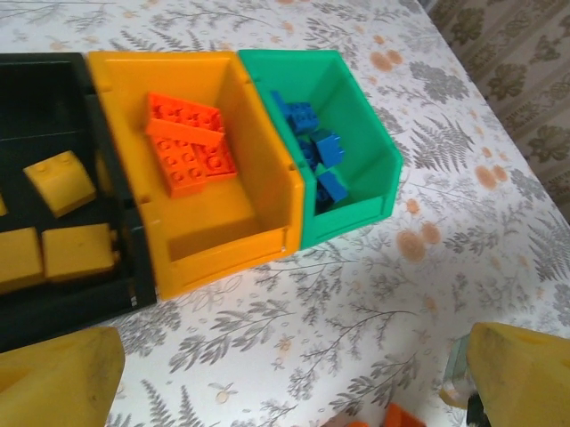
Is there more horizontal room between the yellow-orange lego at (x=60, y=178) and the right edge of the photo than between it and the left edge?
(A) yes
(B) no
=> A
Would pushing the red-orange lego at (x=176, y=119) away from the yellow brick at (x=20, y=255) send it rightward in this image?
(A) yes
(B) no
=> A
Would a small rightward step of the gripper, as seen by the wrist camera, shrink its side-to-side gap to the yellow brick at (x=20, y=255)?
(A) yes
(B) no
=> B
In a left-right flipped copy of this image, is the red-orange lego at (x=176, y=119) to the left or right of the gripper?
(A) left
(B) right
=> B
If I'm looking into the lens and want the yellow-orange lego at (x=60, y=178) moved next to the blue lego at (x=325, y=140), do I move it to my right or left?
(A) left
(B) right
=> A
